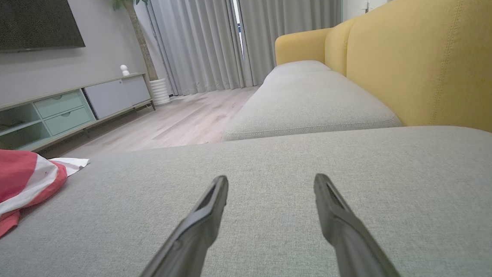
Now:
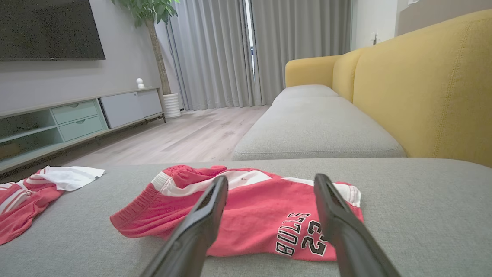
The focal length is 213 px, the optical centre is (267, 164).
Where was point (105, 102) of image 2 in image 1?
[89, 92]
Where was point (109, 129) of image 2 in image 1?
[97, 120]
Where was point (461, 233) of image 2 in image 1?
[465, 199]
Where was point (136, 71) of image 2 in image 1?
[119, 57]
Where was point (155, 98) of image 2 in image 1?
[142, 85]
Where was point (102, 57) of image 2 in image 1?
[82, 44]
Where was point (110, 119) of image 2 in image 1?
[96, 110]
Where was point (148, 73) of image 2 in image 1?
[131, 58]
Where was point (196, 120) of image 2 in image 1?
[187, 105]
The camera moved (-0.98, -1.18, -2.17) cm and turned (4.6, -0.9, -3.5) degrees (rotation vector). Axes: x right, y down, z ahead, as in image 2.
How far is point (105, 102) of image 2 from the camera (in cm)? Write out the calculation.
In image 1: (89, 92)
Lens distortion: small
With the camera's turn undone = (89, 92) rotated by (-4.6, 0.9, 3.5) degrees = (103, 101)
Parallax in x = 103 − 105 = -2 px, too small to triangulate
Depth ≈ 210.2 cm
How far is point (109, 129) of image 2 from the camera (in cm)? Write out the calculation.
In image 1: (97, 120)
Lens distortion: small
With the camera's turn undone = (97, 120) rotated by (-4.6, 0.9, 3.5) degrees = (107, 128)
Parallax in x = 107 − 109 = -2 px, too small to triangulate
Depth ≈ 217.8 cm
